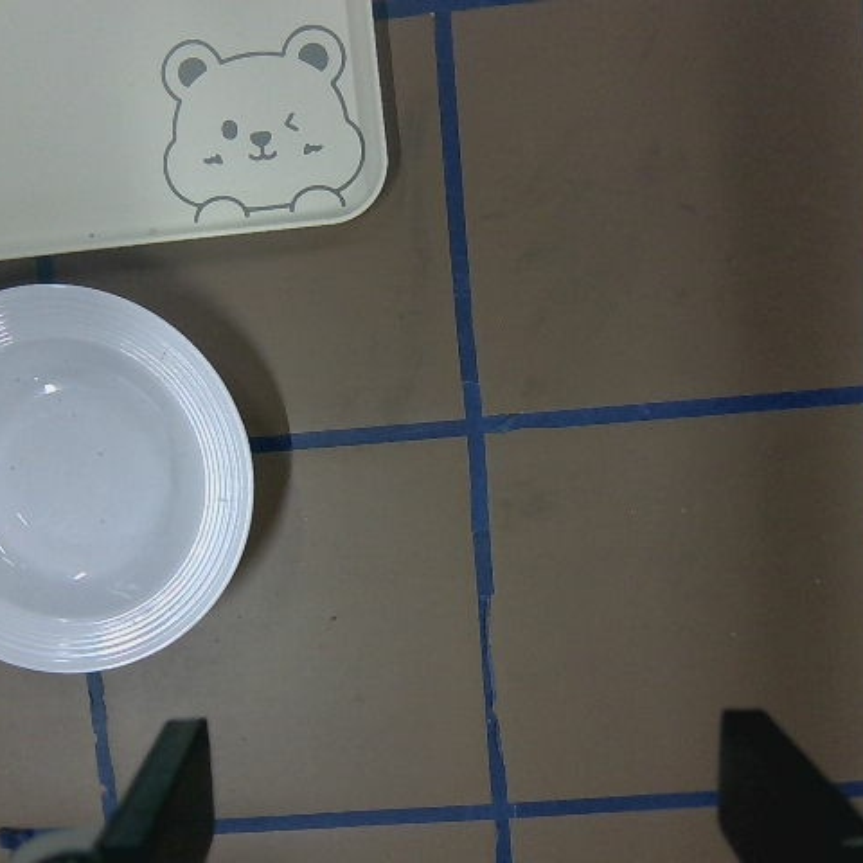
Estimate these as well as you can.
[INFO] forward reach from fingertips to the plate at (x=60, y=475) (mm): 341
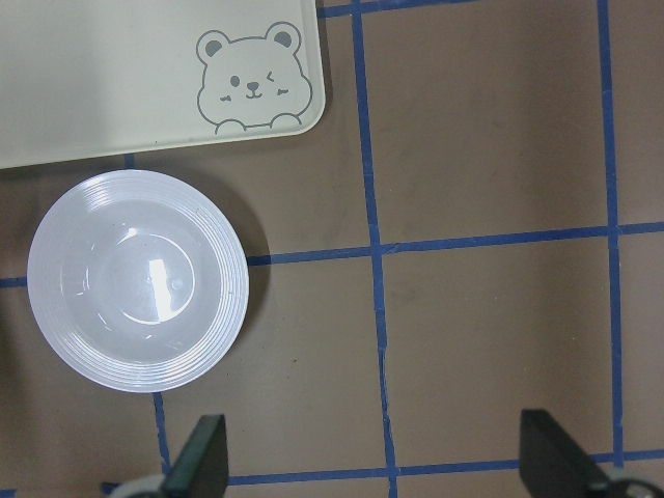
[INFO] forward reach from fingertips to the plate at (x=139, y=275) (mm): 343
